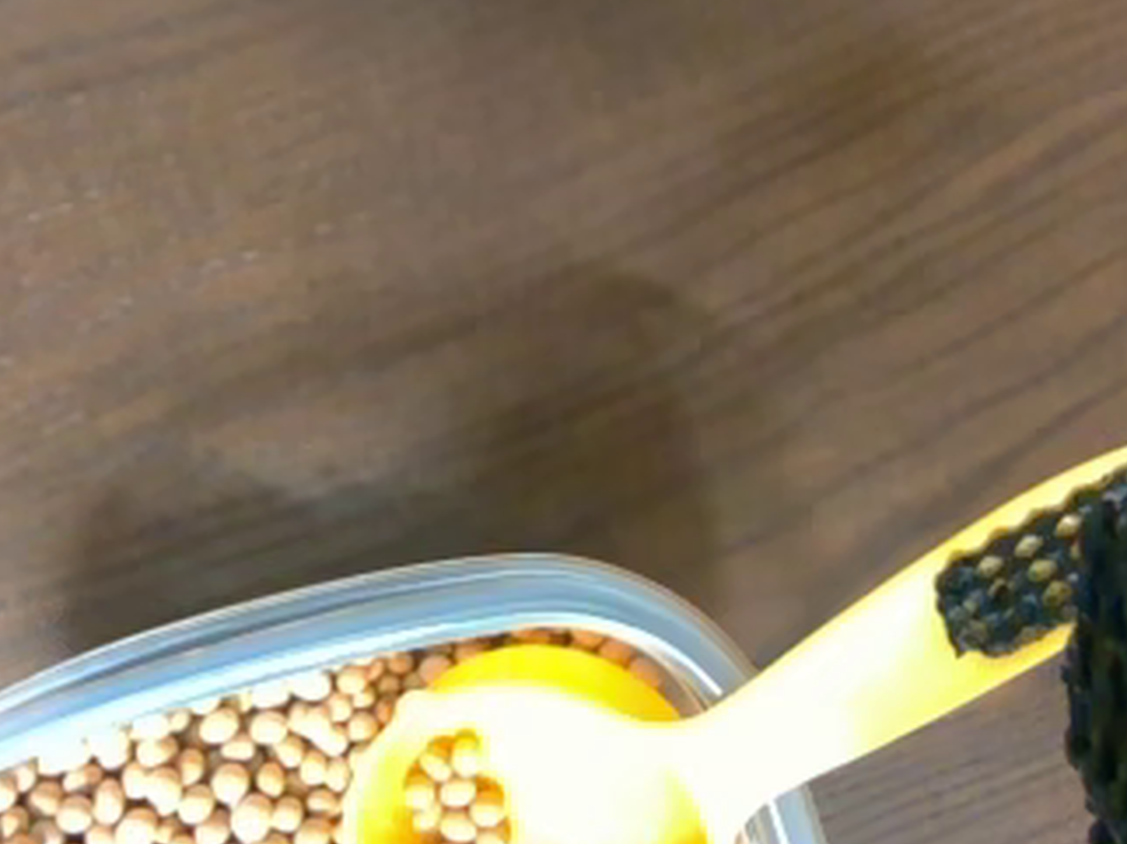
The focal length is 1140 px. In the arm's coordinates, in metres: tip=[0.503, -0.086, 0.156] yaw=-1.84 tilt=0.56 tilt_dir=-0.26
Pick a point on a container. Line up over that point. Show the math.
Container: at (411, 607)
Spot straight below the gripper: (471, 556)
Error right in the image ≈ -0.009 m
Error up in the image ≈ -0.008 m
Image right, in the arm's axes = (cos(yaw), sin(yaw)) = (cos(-1.84), sin(-1.84)) = (-0.266, -0.964)
Image up, in the arm's axes = (-sin(yaw), cos(yaw)) = (0.964, -0.266)
Move = error right × image right + error up × image up = -0.009 × (-0.266, -0.964) + (-0.008) × (0.964, -0.266) = (-0.005, 0.011) m
New position = tip + move = (0.503, -0.086) + (-0.005, 0.011) = (0.498, -0.075) m
Distance to move = √((-0.005)² + 0.011²) = 0.012 m
Lined up already (within 0.02 m)? 0.012 < 0.02, so yes
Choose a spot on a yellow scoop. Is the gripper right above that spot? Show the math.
Yellow scoop: at (635, 782)
Spot straight below the gripper: (471, 556)
Error right in the image ≈ 0.026 m
Error up in the image ≈ -0.034 m
Image right, in the arm's axes = (cos(yaw), sin(yaw)) = (cos(-1.84), sin(-1.84)) = (-0.266, -0.964)
Image up, in the arm's axes = (-sin(yaw), cos(yaw)) = (0.964, -0.266)
Move = error right × image right + error up × image up = 0.026 × (-0.266, -0.964) + (-0.034) × (0.964, -0.266) = (-0.040, -0.016) m
New position = tip + move = (0.503, -0.086) + (-0.040, -0.016) = (0.463, -0.102) m
Distance to move = √((-0.040)² + (-0.016)²) = 0.043 m
Lined up (within 0.02 m)? 0.043 ≥ 0.02, so no
